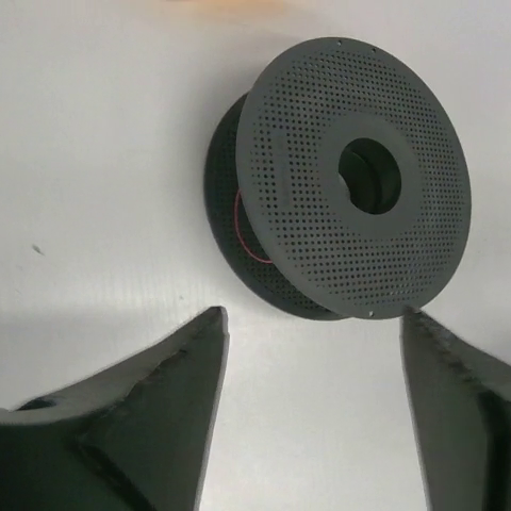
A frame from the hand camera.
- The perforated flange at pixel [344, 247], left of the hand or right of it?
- right
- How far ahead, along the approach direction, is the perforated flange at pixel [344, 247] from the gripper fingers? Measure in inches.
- 4.8 in
